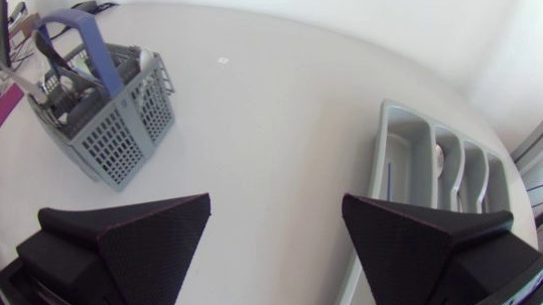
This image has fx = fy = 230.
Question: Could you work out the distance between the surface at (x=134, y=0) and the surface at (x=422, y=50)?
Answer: It's about 105 centimeters.

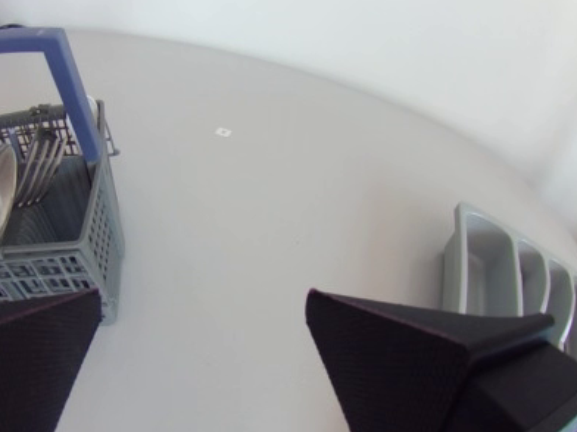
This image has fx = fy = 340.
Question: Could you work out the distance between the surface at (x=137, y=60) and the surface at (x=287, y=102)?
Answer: It's about 30 centimeters.

